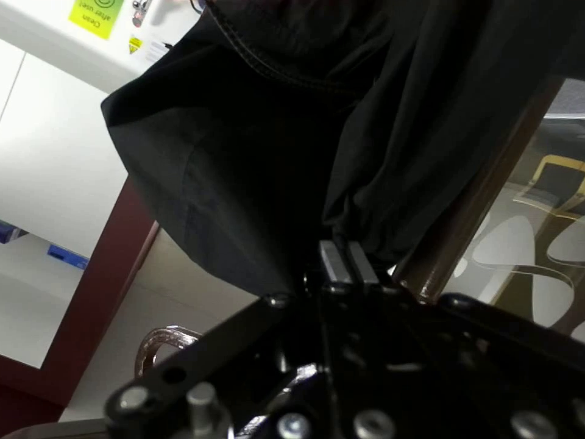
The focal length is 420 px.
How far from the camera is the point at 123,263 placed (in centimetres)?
166.4

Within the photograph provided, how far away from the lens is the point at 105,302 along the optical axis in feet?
5.564

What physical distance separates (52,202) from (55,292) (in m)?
0.645

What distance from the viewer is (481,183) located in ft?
1.032

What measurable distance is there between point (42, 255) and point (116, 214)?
2.853 ft

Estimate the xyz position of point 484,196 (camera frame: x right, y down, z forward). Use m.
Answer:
(0.140, -0.017, 0.317)

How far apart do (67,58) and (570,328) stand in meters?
3.422

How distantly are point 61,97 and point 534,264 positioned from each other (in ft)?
11.239

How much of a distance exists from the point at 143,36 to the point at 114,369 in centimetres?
184.3

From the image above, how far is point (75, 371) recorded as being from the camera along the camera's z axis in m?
1.752

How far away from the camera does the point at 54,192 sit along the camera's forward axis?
179.8 centimetres

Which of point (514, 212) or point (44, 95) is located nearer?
point (44, 95)

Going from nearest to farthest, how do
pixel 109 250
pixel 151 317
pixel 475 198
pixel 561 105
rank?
pixel 475 198, pixel 109 250, pixel 151 317, pixel 561 105

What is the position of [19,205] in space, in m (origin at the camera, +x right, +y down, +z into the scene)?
(-1.230, -0.065, 1.791)

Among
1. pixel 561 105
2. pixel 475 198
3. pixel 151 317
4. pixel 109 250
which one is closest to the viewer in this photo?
pixel 475 198

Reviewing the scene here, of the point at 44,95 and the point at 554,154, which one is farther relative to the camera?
the point at 554,154

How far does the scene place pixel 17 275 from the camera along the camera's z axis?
214.9 cm

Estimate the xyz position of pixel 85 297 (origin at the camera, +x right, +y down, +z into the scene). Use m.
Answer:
(-0.863, 0.324, 1.677)

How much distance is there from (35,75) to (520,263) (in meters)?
3.574

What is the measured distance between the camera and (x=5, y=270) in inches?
84.07

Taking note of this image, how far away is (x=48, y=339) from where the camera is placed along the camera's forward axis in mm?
1889

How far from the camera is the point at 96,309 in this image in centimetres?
169.7
